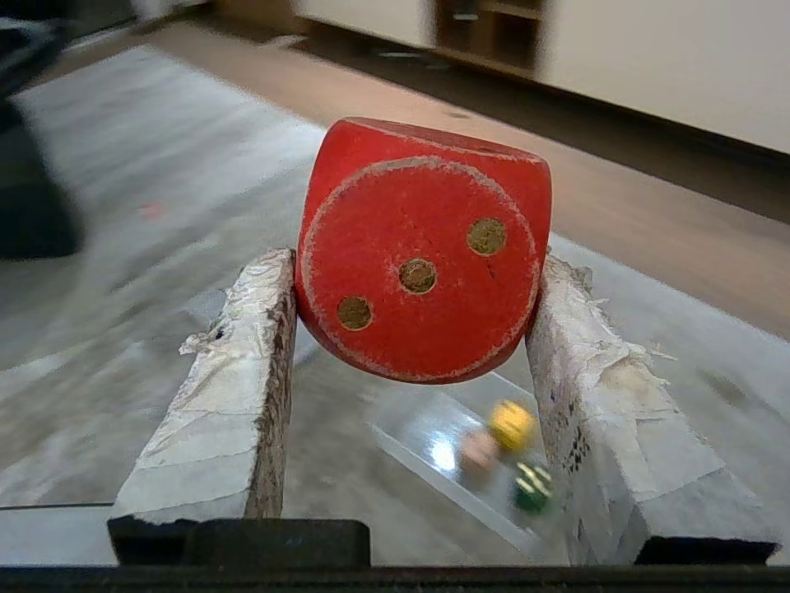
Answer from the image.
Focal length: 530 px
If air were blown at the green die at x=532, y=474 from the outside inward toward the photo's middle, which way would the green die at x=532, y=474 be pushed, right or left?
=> left
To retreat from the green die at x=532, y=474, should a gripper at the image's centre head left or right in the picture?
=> left
